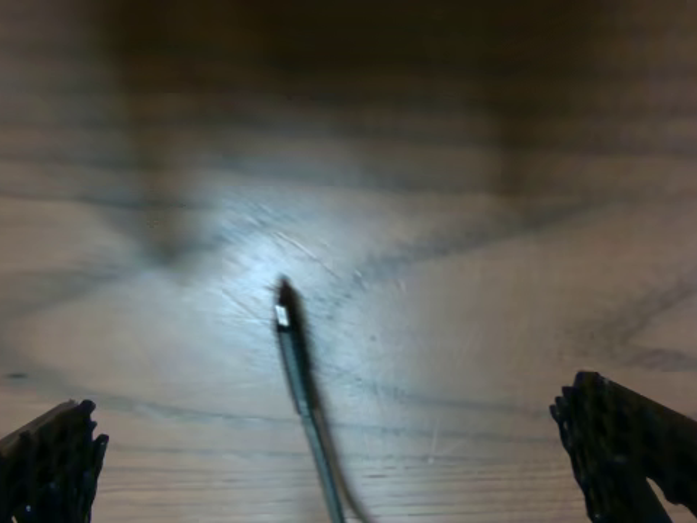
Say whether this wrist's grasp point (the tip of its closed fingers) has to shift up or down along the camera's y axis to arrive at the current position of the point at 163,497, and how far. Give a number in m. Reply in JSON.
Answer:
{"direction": "down", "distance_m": 0.051}

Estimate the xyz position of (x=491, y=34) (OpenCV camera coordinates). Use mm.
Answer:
(33, -52, 110)

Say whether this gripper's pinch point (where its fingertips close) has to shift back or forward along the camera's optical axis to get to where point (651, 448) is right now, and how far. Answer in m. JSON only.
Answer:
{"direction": "back", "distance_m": 0.021}

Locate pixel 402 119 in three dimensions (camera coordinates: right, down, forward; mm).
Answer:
(13, -35, 117)

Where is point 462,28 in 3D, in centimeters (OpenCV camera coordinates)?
(2.6, -5.3, 10.9)

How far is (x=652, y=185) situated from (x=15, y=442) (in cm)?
15.4

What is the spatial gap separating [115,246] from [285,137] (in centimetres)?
5.5

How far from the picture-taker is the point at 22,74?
0.103m

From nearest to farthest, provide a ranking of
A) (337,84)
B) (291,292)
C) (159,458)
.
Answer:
(337,84)
(291,292)
(159,458)

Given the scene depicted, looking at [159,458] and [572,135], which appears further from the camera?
[159,458]

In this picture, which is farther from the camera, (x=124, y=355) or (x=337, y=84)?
(x=124, y=355)

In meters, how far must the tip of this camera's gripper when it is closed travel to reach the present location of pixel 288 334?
0.049

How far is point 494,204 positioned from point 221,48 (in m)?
0.079

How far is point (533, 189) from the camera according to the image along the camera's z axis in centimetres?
12.7

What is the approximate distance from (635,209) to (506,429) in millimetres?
81

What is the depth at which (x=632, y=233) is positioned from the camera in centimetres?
13.5

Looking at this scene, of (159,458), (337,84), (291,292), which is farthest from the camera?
(159,458)

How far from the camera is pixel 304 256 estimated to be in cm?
13.0

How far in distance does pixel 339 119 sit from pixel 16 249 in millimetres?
94

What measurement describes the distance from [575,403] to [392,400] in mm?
70

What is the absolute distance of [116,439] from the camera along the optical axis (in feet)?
0.500

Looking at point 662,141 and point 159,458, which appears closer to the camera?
point 662,141

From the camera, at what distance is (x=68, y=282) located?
12.7cm

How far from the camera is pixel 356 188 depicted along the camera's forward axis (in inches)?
4.83

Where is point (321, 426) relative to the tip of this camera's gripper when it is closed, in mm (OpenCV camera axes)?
(-1, 21, 62)

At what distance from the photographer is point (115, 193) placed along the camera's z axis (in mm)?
117

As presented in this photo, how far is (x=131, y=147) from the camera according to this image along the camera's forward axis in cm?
11.3
